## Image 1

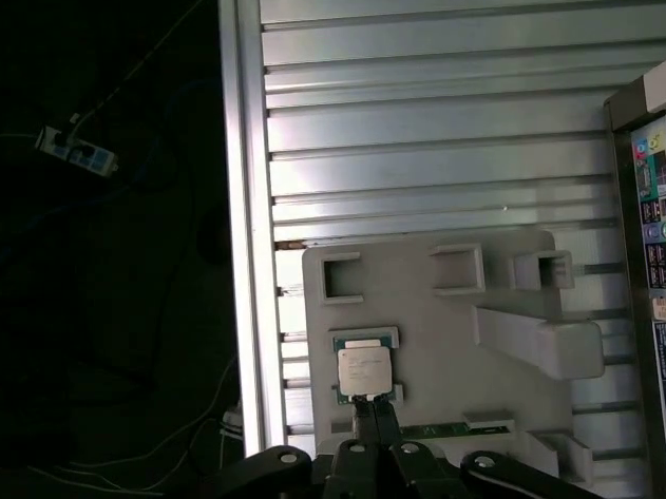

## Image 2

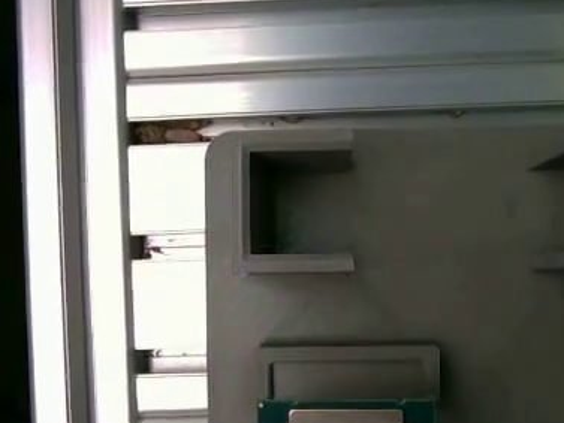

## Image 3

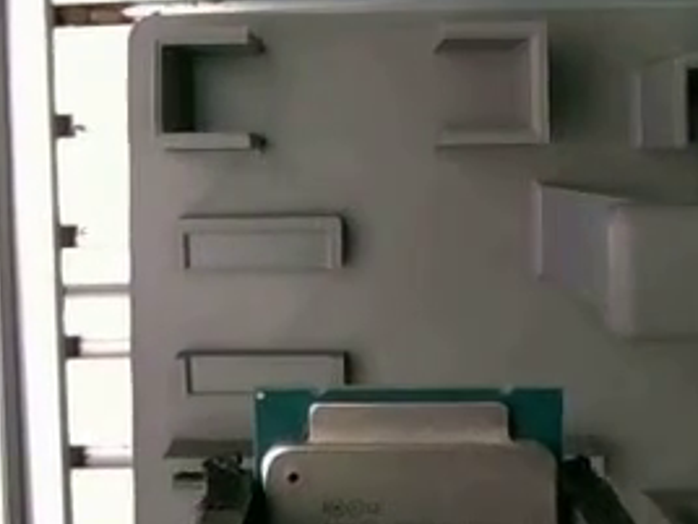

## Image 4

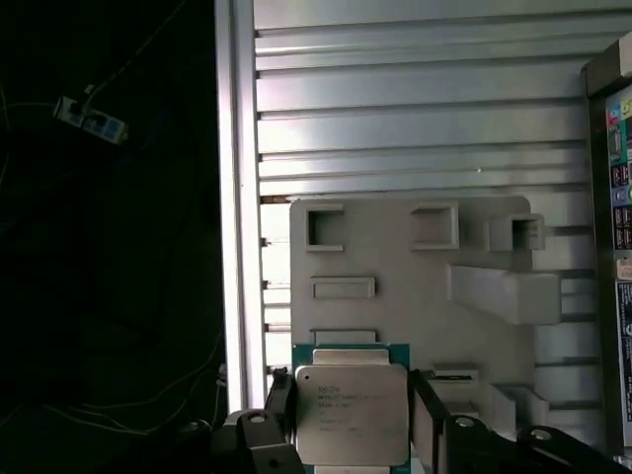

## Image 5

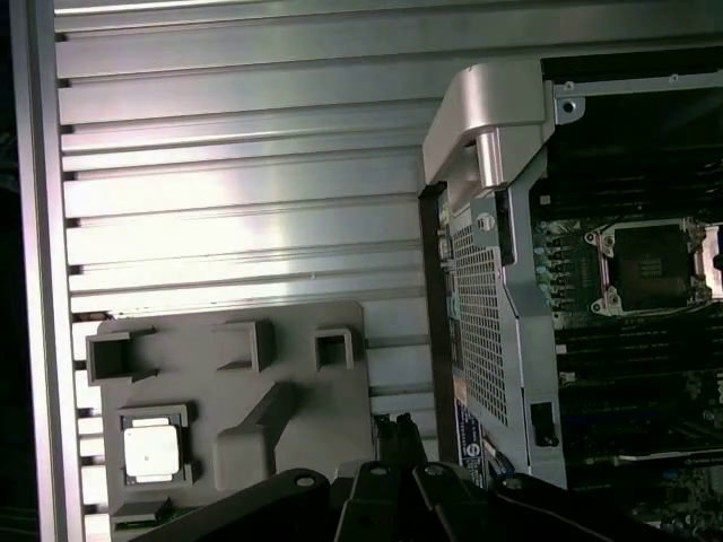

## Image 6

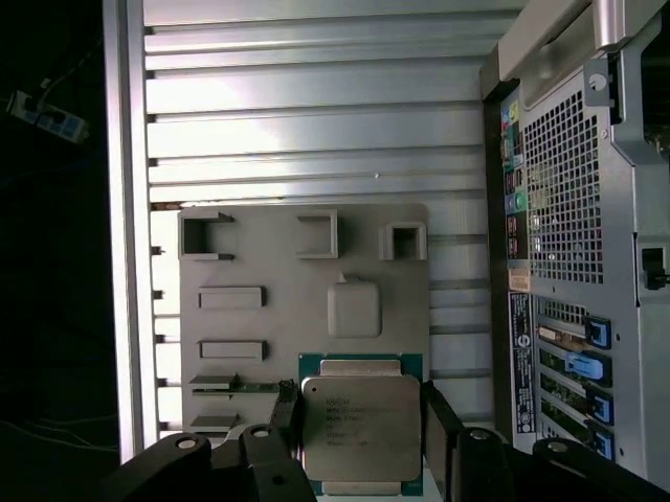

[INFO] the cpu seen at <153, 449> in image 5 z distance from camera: 34.8 cm
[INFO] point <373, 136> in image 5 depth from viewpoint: 37.3 cm
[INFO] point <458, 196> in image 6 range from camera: 36.4 cm
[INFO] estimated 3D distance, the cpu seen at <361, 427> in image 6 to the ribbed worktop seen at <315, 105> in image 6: 29.5 cm
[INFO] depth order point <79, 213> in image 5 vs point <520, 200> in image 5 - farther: point <79, 213> in image 5
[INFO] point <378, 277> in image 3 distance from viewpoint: 36.4 cm
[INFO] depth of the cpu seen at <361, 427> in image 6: 14.9 cm
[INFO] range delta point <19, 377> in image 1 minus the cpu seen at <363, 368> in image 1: 82.8 cm
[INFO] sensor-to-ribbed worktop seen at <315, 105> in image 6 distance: 36.7 cm
